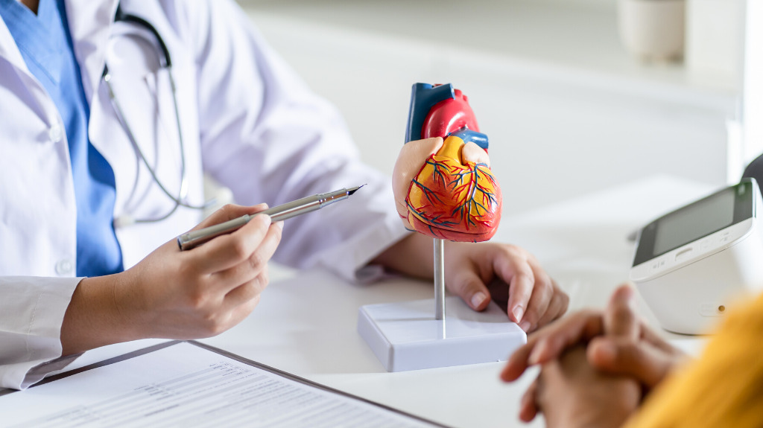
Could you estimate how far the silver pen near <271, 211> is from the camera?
33.3 inches

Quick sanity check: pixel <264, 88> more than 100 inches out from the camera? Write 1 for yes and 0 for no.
0

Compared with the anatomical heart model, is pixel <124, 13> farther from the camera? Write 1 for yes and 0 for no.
1

